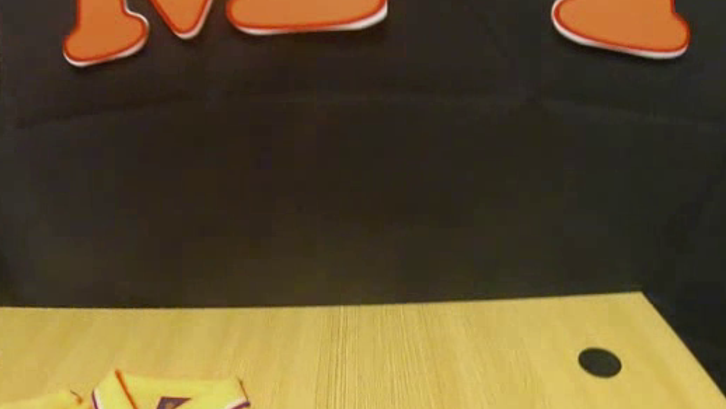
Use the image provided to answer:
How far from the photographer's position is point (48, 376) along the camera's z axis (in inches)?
16.94

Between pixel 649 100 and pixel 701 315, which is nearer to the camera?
pixel 649 100

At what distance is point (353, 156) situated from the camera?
0.48 meters

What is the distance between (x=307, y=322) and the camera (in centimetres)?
54.6

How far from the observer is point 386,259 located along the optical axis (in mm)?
546

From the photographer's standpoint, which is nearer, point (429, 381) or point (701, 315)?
point (429, 381)

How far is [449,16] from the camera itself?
0.40 m

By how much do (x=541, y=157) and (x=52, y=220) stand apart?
63.8 cm

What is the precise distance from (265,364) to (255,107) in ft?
1.05

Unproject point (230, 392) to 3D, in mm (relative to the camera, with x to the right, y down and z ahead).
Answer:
(-139, 212, 408)

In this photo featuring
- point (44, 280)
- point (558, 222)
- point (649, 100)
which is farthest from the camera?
point (44, 280)

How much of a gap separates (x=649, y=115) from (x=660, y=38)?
0.344ft

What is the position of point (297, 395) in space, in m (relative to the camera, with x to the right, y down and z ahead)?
(-0.069, 0.218, 0.417)

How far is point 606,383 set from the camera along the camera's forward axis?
0.39 meters

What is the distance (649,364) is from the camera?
1.346ft

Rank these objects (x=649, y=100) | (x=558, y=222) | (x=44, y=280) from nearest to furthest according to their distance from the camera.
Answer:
(x=649, y=100)
(x=558, y=222)
(x=44, y=280)

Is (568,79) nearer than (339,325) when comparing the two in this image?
Yes

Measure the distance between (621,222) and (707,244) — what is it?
15.4cm

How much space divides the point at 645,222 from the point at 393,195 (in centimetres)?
32.7

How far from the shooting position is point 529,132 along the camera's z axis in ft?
1.50

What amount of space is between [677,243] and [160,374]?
0.69 m

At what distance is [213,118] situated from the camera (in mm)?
463

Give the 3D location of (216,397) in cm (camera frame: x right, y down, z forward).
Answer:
(-15.2, 21.4, 39.9)
